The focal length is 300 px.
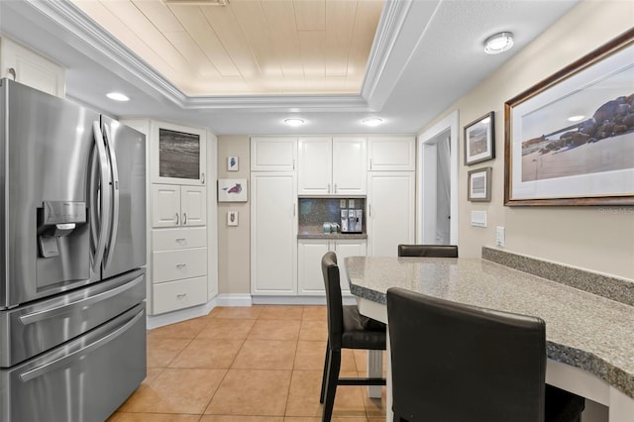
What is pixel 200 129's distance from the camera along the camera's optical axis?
3412 millimetres

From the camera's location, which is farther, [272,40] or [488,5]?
[272,40]

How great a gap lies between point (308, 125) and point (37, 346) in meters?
2.82

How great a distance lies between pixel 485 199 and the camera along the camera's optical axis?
2.08 m

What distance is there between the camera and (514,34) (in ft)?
5.16

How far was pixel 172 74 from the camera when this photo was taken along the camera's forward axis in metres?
2.64

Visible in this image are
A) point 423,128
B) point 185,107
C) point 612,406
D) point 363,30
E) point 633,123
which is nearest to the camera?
point 612,406

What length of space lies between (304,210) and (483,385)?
11.2 ft

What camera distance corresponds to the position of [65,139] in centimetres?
142

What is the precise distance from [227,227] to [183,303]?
3.36 ft

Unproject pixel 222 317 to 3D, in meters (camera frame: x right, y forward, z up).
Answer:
(-1.09, 3.42, -1.23)

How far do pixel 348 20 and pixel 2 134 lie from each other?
72.3 inches

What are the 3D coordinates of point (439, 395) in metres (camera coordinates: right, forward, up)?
(0.32, 0.77, -0.48)

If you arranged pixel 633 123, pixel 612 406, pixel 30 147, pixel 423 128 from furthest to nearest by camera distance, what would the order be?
1. pixel 423 128
2. pixel 30 147
3. pixel 633 123
4. pixel 612 406

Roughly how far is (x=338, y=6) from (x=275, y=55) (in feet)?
2.41

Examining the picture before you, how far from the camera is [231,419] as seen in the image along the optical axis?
69.4 inches

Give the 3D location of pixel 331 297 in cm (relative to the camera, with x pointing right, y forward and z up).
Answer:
(7, 142, -42)

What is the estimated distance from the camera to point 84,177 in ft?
4.98

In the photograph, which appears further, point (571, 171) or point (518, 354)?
point (571, 171)

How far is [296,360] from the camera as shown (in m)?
2.45

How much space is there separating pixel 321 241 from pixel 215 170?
1604mm

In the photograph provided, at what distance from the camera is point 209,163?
11.7 feet
